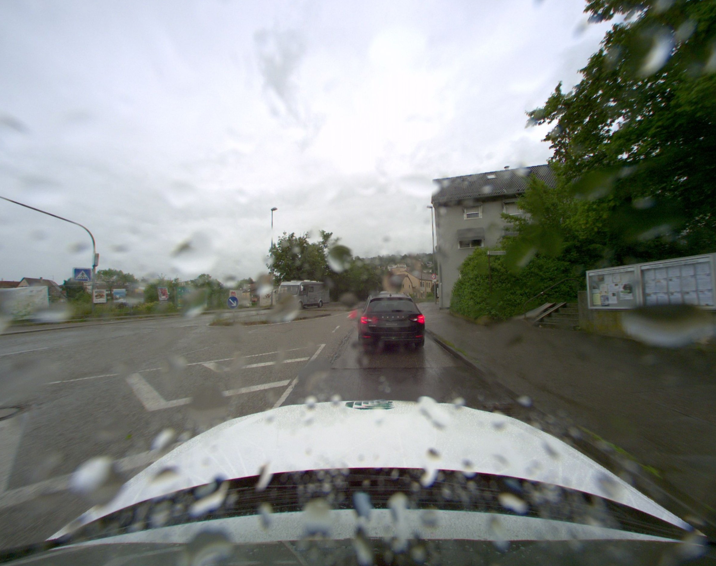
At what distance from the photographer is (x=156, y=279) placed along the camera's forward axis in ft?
79.4

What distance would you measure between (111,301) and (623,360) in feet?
81.8

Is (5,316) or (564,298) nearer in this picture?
(564,298)

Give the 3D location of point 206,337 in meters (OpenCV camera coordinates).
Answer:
(-5.10, 1.83, 9.93)

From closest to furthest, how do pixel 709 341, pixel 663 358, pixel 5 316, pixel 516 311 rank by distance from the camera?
pixel 663 358 → pixel 709 341 → pixel 516 311 → pixel 5 316

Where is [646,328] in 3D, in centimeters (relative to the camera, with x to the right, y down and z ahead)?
(678, 105, 666)

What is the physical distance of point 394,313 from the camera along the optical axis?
683 cm

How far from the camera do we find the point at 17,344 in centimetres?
903

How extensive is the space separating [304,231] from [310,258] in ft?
11.2

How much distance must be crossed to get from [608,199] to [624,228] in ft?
5.49

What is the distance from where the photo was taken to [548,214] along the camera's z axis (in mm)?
13768

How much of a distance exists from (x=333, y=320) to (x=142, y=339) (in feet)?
25.6

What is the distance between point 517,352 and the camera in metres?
6.36

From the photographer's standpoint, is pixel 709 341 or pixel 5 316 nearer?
pixel 709 341

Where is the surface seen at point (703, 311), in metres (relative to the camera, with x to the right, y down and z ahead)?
(6.89, 0.56, 5.64)

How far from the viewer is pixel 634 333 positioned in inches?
273

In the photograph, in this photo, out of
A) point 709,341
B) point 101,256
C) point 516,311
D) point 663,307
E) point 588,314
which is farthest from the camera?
point 101,256

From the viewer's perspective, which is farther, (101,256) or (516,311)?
(101,256)

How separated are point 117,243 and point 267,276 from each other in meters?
14.1

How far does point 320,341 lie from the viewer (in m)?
8.90

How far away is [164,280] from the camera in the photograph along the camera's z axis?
78.6 ft

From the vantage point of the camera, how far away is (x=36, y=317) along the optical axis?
54.3 feet

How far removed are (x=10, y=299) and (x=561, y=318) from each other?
25.8 m
